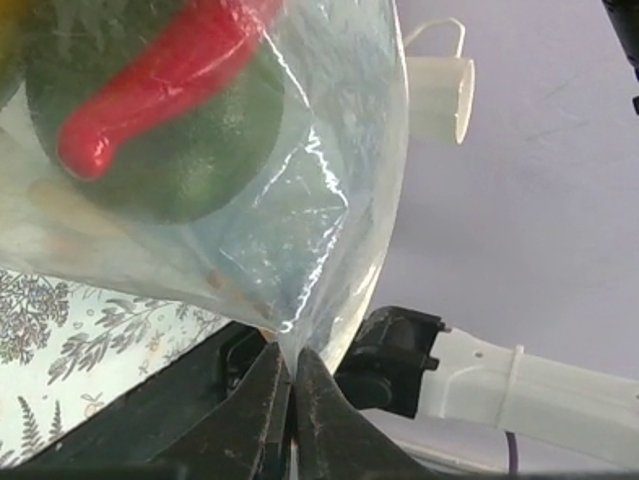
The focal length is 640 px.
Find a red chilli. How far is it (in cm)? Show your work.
Pixel: (215, 33)
Edge pixels: (180, 10), (240, 69)
Apparent size = √((240 - 180)² + (69 - 10)²) = 84 px
Actual size ≈ 1.7 cm
Depth = focal length · actual size / apparent size = 640 · 1.7 / 84 = 13.0 cm
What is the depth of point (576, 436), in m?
0.474
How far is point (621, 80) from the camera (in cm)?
67.2
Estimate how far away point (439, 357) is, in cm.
50.9
